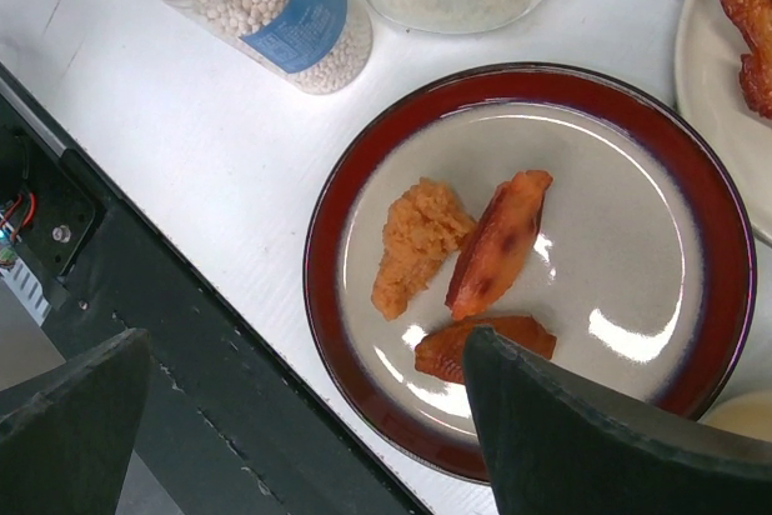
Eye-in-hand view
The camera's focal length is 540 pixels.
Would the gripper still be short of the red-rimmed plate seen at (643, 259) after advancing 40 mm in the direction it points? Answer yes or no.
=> yes
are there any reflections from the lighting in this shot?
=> yes, there are bright white glare spots on the shiny surface of the plate.
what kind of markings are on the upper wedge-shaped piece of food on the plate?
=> dark brown scorched-looking spots
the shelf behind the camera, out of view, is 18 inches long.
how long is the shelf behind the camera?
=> 18 inches
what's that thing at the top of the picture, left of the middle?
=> it's a clear container with a blue label, full of small pale beads or pellets.
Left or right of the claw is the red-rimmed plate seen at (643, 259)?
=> right
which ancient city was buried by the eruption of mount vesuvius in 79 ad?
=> pompeii was buried by that eruption, along with nearby herculaneum.
